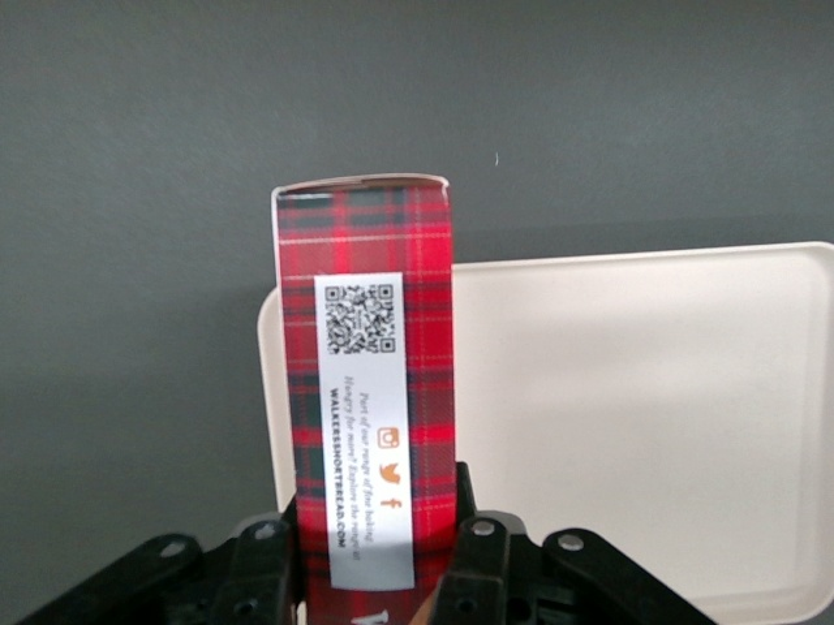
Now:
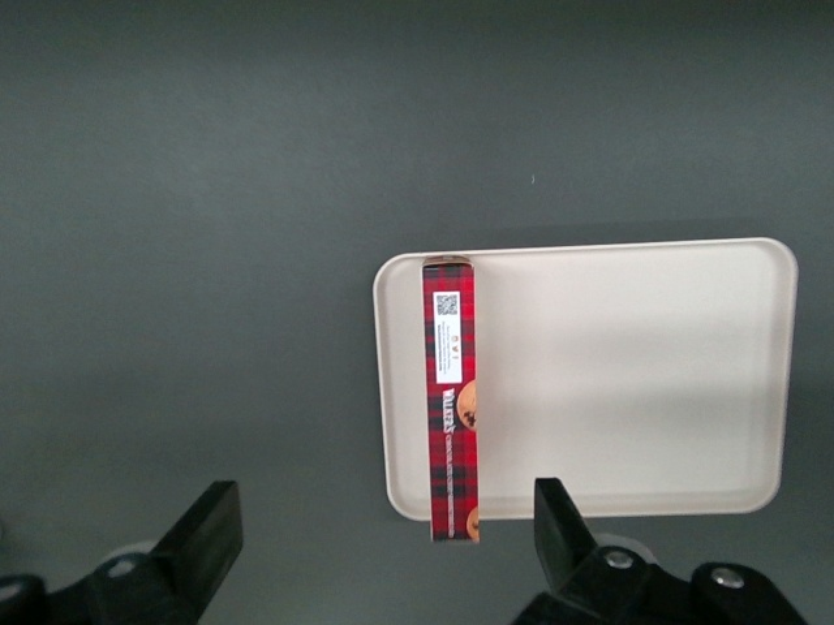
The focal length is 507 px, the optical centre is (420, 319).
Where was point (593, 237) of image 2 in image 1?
[583, 244]
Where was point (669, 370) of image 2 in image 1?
[689, 430]
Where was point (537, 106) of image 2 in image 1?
[500, 51]
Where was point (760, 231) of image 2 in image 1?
[812, 233]
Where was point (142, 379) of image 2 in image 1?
out of view
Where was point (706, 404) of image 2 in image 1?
[741, 475]
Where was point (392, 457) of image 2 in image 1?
hidden
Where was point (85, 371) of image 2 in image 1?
out of view
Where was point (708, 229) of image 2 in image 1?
[740, 232]
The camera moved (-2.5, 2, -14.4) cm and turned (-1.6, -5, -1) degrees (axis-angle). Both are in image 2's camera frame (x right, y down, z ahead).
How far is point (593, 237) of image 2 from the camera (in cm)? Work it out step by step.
In image 1: (583, 244)
Lens distortion: small
Without the rotation = (583, 244) rotated by (1.6, 5, 1) degrees = (636, 230)
Disparity in x = 636 - 593 = 43 px
Pixels from centre = 636 - 420 = 216 px
Depth = (focal length · move right - pixels from centre · move ahead) / disparity = (507 · (-2.5) - 216 · (-14.4)) / 43 = (-1267.5 - (-3110.4)) / 43 = 1842.9 / 43 = 42.9 cm
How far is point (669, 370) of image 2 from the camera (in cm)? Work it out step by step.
In image 1: (689, 430)
Lens distortion: small
Without the rotation = (689, 430) rotated by (1.6, 5, 1) degrees = (745, 426)
Disparity in x = 745 - 669 = 76 px
Pixels from centre = 745 - 420 = 325 px
Depth = (focal length · move right - pixels from centre · move ahead) / disparity = (507 · (-2.5) - 325 · (-14.4)) / 76 = (-1267.5 - (-4680)) / 76 = 3412.5 / 76 = 44.9 cm
